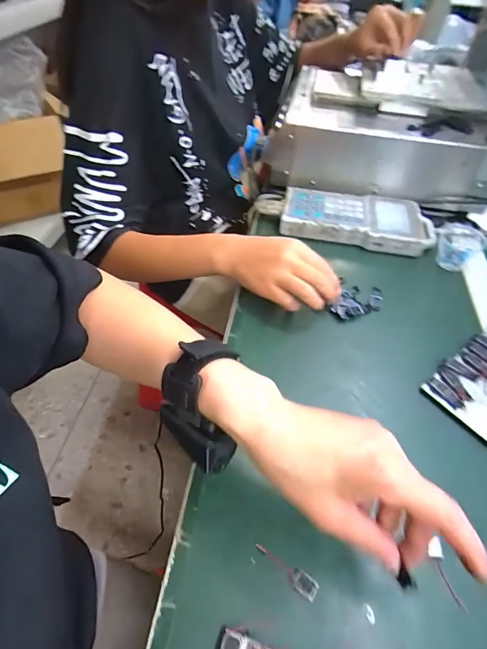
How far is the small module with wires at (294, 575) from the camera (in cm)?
27.6
